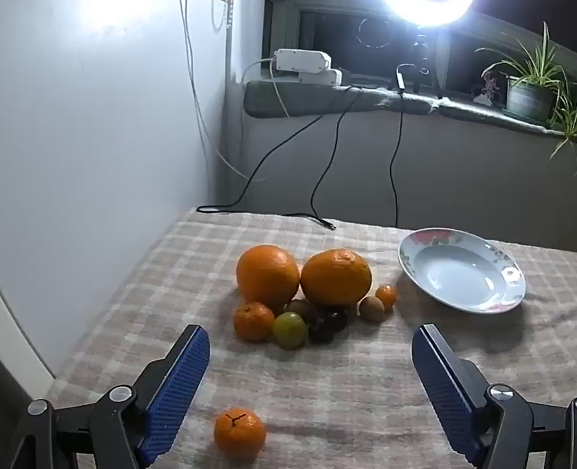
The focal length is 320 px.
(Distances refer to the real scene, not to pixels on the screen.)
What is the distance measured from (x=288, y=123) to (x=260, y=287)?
1.588ft

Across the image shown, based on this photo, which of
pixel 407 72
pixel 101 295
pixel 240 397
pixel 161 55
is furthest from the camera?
pixel 407 72

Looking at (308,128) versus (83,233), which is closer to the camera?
(83,233)

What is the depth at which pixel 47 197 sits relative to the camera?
0.24m

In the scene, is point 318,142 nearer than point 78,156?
No

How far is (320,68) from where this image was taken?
0.62 m

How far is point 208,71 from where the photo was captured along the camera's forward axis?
56.2 cm

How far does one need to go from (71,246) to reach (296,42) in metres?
1.33

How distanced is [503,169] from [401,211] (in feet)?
0.96

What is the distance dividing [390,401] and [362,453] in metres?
0.06

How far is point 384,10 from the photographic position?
3.589 feet

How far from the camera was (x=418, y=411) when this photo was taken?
0.717 ft

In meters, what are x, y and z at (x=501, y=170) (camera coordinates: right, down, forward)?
(0.526, -0.164, 0.653)

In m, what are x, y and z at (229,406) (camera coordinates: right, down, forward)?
(-0.050, 0.138, 0.227)

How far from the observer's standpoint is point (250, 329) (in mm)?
284

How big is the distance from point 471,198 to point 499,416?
778 millimetres

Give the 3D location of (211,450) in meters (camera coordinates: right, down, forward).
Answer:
(-0.061, 0.159, 0.192)

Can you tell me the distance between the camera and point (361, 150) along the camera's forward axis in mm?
695

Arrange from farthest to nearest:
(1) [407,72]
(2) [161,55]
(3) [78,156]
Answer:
(1) [407,72]
(2) [161,55]
(3) [78,156]

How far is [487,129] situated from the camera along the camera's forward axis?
2.012 ft

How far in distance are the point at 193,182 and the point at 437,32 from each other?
1.28 metres

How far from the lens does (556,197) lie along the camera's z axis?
25.49 inches

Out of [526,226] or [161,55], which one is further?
[526,226]
